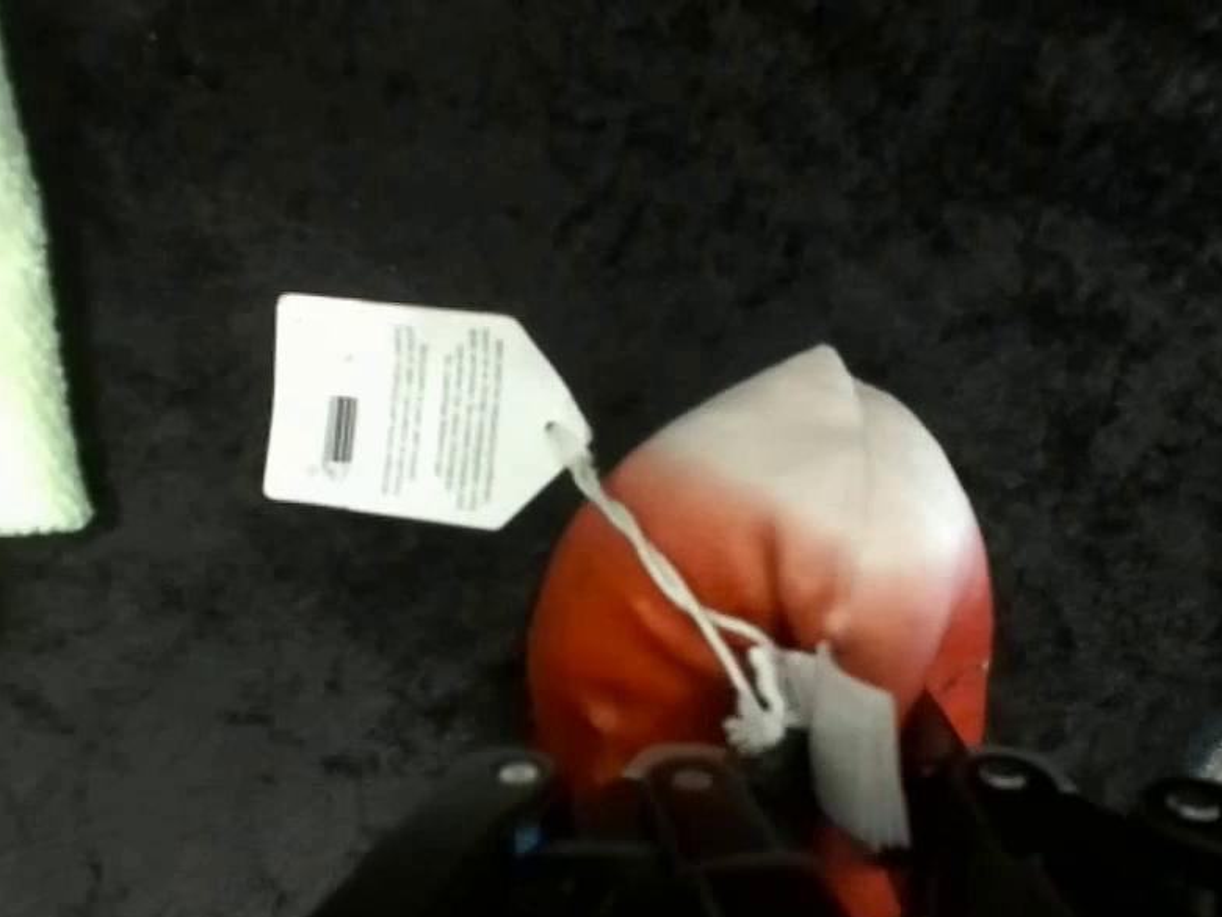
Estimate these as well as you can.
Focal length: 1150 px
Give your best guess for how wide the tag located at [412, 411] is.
Around 3.2 cm across.
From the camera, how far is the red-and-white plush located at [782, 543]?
Roughly 14.4 cm.
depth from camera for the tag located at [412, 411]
It's roughly 17.8 cm from the lens.
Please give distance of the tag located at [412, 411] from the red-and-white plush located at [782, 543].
The distance is about 6.6 cm.
